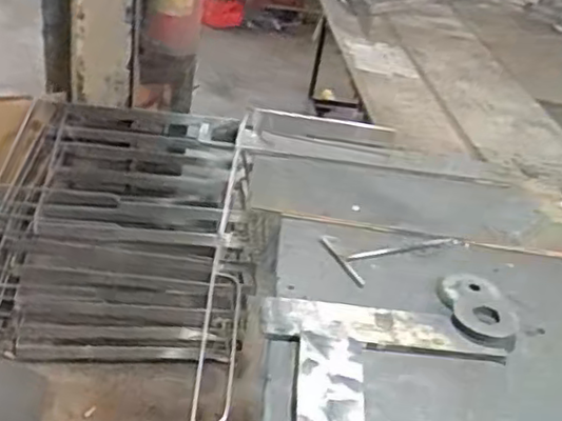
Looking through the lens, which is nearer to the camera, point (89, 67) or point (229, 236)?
point (229, 236)

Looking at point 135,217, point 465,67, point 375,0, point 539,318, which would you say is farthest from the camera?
point 375,0

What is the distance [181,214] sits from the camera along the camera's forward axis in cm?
183.3

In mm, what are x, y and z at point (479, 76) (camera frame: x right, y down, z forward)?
(588, -399, 2143)

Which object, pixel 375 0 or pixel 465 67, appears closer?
pixel 465 67

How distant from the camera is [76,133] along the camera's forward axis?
7.338 ft

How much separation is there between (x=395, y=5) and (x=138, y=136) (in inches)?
39.68

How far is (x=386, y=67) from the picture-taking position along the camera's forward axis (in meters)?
2.121

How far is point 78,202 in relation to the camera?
1764 mm

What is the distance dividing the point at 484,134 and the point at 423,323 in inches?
50.18

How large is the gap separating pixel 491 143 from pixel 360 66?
0.474m

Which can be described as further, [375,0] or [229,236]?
[375,0]

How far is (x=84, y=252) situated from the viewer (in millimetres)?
1813

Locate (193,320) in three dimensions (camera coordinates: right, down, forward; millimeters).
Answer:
(-230, 289, 1865)

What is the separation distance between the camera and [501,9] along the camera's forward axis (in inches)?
102.53

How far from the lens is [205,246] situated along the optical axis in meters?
1.771

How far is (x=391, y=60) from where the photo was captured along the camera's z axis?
7.055 feet

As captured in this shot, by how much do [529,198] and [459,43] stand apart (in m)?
1.421

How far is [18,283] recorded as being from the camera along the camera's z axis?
1.828 meters

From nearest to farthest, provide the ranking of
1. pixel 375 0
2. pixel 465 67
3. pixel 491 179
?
pixel 491 179, pixel 465 67, pixel 375 0

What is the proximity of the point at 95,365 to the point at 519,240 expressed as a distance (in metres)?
1.259

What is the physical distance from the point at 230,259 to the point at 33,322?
1.780 ft

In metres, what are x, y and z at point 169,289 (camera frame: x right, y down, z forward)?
(-0.289, 0.206, 1.833)
